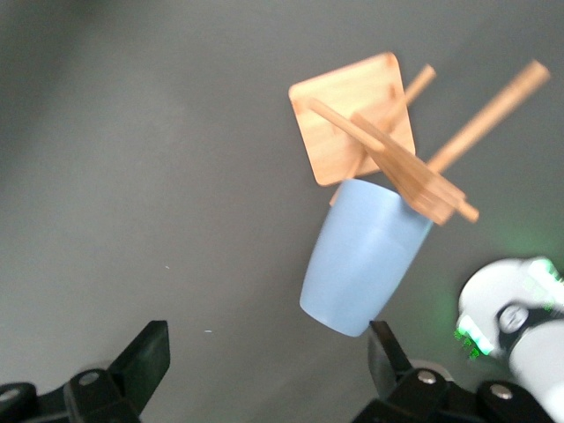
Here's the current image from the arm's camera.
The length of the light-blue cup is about 11.2 cm.
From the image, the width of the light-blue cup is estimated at 6.9 cm.
